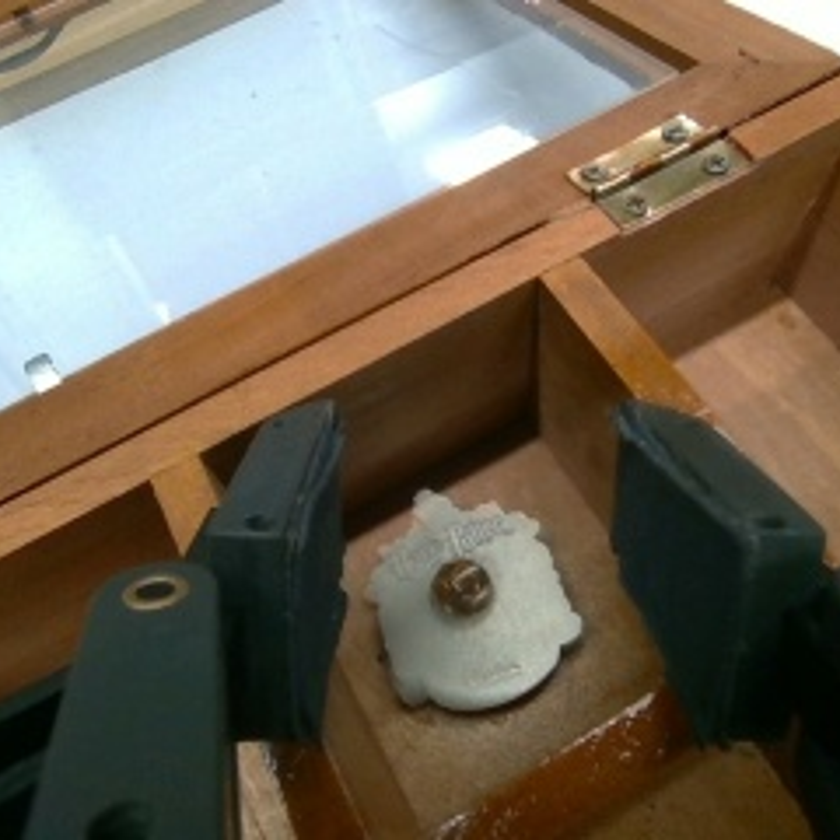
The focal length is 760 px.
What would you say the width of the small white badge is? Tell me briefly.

The true width of the small white badge is 3cm.

